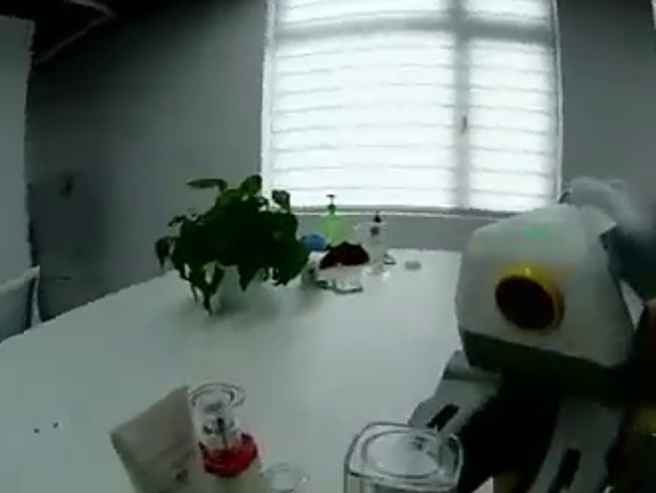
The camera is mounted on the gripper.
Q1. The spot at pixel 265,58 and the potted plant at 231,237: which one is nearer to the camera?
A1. potted plant at 231,237

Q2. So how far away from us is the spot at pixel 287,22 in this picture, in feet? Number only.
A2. 8

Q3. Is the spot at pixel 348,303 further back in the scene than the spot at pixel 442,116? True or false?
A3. false

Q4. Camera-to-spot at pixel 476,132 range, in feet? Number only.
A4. 8

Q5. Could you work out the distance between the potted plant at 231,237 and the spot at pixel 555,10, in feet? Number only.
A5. 8

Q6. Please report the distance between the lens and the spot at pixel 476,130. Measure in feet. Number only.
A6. 8

